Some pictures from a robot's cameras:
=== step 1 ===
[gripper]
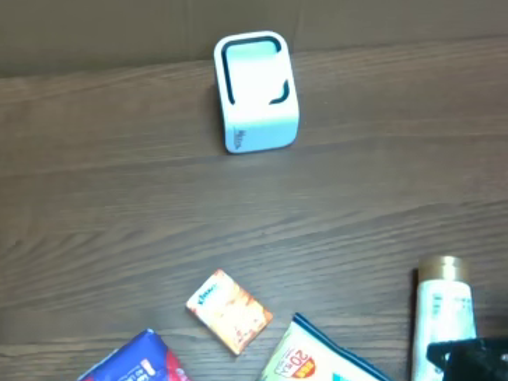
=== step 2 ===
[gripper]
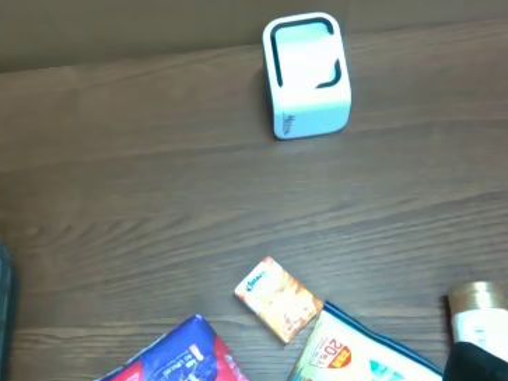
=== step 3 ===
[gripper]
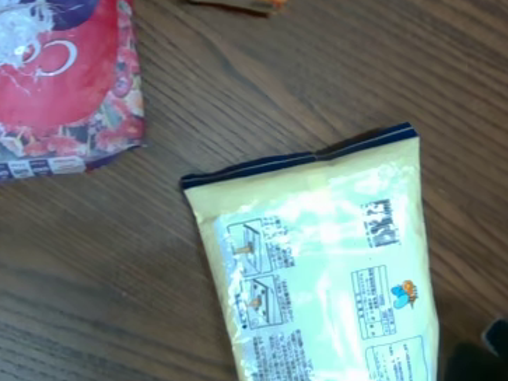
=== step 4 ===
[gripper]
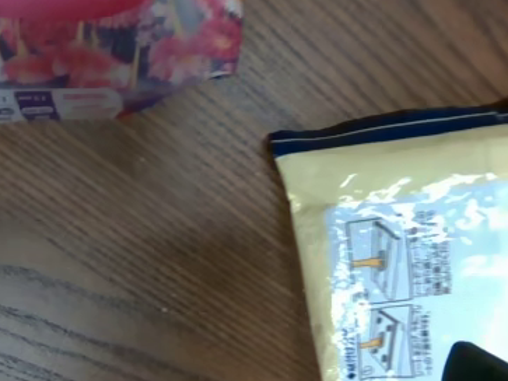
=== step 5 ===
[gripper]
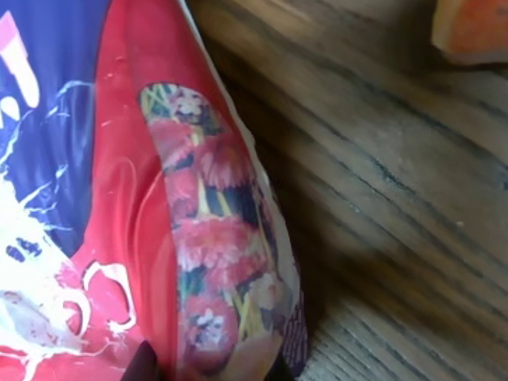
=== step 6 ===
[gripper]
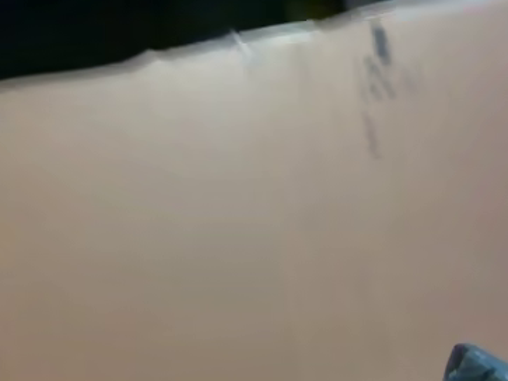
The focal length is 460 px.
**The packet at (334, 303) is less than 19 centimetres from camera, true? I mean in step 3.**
No

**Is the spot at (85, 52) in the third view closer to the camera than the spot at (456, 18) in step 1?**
Yes

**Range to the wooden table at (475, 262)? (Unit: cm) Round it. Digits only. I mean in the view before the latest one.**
10

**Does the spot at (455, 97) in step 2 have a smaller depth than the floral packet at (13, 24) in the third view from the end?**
No

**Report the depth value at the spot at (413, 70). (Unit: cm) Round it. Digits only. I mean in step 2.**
62

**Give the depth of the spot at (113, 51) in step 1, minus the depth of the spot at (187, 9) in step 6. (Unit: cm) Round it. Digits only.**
-177

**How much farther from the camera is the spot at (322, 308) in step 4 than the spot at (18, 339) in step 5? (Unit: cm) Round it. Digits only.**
5

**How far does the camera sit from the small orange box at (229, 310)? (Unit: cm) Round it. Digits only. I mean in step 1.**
46

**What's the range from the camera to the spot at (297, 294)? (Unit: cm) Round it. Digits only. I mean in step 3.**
26

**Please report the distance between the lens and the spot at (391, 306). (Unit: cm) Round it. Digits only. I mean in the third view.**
27

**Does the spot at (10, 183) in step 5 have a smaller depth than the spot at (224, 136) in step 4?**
Yes

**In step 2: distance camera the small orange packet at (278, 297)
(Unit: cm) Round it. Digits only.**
46

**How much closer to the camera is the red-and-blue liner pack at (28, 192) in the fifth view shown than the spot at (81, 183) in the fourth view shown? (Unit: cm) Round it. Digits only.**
4

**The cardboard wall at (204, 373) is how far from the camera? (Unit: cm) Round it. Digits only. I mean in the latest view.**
79

